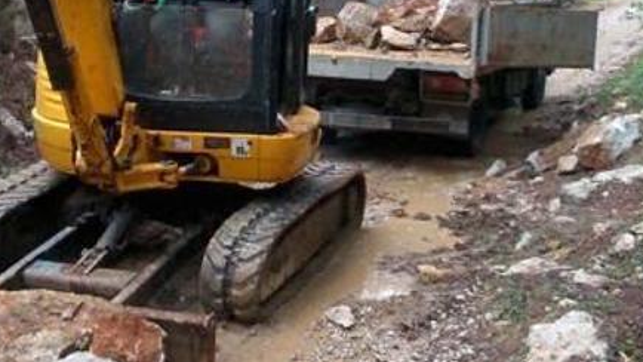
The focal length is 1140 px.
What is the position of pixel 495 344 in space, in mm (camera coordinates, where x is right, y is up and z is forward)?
(829, -778, 5464)

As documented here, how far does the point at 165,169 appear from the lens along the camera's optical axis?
6.02m

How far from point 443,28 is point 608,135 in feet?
6.30

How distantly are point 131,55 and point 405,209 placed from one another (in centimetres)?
314

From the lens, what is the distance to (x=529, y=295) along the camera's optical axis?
5.93 meters

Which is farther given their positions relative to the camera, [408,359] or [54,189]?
[54,189]

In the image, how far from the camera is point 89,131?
224 inches

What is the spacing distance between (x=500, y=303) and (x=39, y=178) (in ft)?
8.87

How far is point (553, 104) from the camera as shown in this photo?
515 inches

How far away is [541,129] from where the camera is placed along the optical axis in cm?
1168

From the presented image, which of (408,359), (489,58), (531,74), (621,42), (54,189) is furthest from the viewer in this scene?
(621,42)

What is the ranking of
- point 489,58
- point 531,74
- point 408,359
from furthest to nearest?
point 531,74 > point 489,58 > point 408,359

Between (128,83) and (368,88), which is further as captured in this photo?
(368,88)

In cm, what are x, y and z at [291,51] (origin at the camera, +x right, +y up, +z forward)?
(-17, 71, 628)

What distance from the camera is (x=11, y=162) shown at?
8671 mm

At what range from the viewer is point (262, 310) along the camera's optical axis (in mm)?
6153

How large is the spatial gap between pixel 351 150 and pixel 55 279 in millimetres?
5239

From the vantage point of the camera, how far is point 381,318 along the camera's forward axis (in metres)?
6.03

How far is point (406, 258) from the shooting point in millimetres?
7251

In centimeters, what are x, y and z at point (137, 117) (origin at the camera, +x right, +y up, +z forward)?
(-96, 33, 603)

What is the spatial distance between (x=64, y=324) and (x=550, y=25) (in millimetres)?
6705

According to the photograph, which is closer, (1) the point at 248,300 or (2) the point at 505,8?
(1) the point at 248,300

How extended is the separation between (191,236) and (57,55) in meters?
1.51
